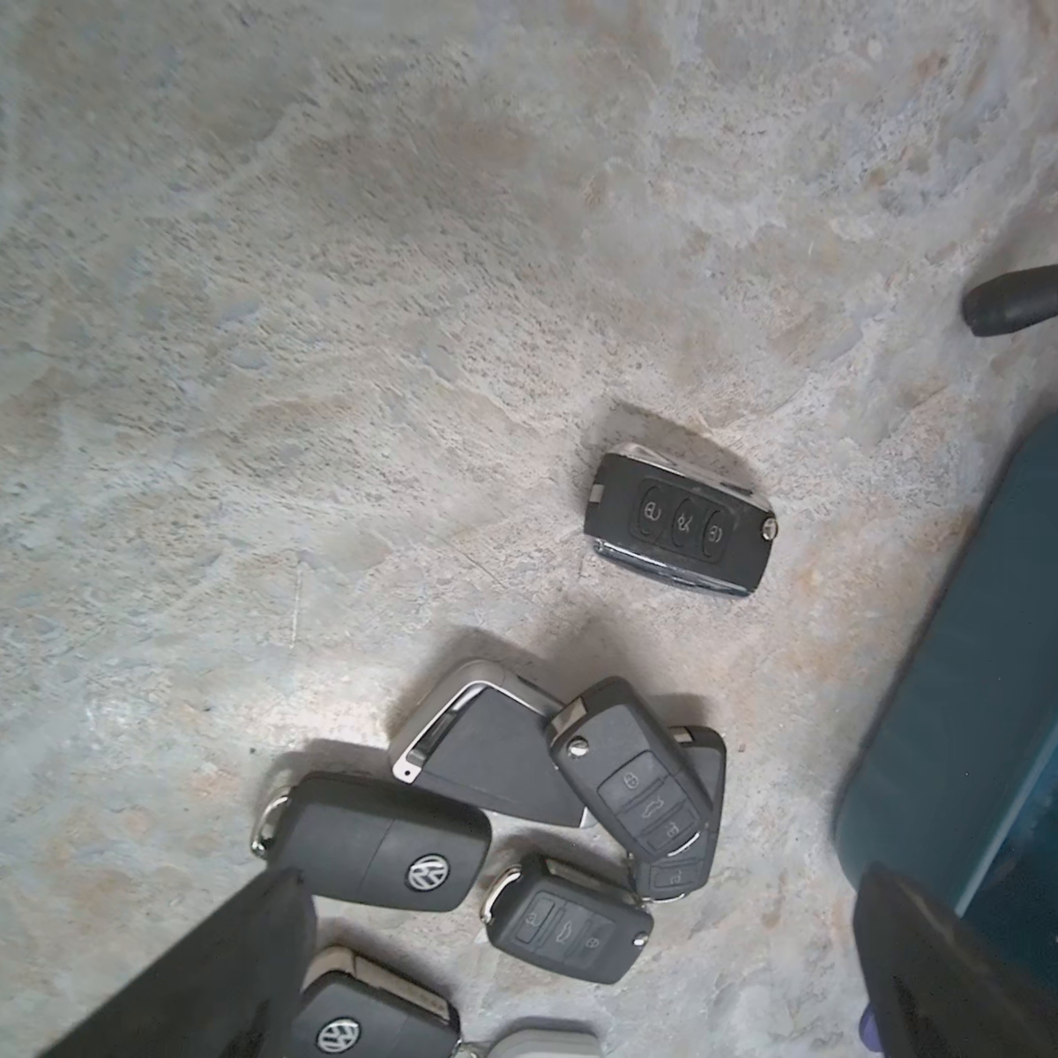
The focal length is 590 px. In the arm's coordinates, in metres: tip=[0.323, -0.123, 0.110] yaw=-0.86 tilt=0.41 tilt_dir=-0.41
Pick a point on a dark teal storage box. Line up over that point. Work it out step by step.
Dark teal storage box: pixel (999, 806)
Going straight down, the gripper lands at: (469, 638)
Offset right in the picture ~ 0.161 m
Offset up in the picture ~ -0.057 m
Picture right, in the arm's axes = (cos(yaw), sin(yaw)) = (cos(-0.86), sin(-0.86)) = (0.652, -0.758)
Picture up, in the arm's axes = (-sin(yaw), cos(yaw)) = (0.758, 0.652)
Move = offset right * picture right + offset up * picture up = 0.161 * (0.652, -0.758) + (-0.057) * (0.758, 0.652) = (0.062, -0.159) m
New position = tip + move = (0.323, -0.123) + (0.062, -0.159) = (0.385, -0.282) m
Length of the move = sqrt(0.062**2 + (-0.159)**2) = 0.171 m
Already lined up (within 0.02 m)? 0.171 >= 0.02, so no
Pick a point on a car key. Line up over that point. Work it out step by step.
Car key: pixel (564, 920)
Going straight down, the gripper lands at: (469, 638)
Offset right in the picture ~ 0.024 m
Offset up in the picture ~ -0.097 m
Picture right, in the arm's axes = (cos(yaw), sin(yaw)) = (cos(-0.86), sin(-0.86)) = (0.652, -0.758)
Picture up, in the arm's axes = (-sin(yaw), cos(yaw)) = (0.758, 0.652)
Move = offset right * picture right + offset up * picture up = 0.024 * (0.652, -0.758) + (-0.097) * (0.758, 0.652) = (-0.058, -0.081) m
New position = tip + move = (0.323, -0.123) + (-0.058, -0.081) = (0.265, -0.204) m
Length of the move = sqrt((-0.058)**2 + (-0.081)**2) = 0.100 m
Already lined up (within 0.02 m)? 0.100 >= 0.02, so no
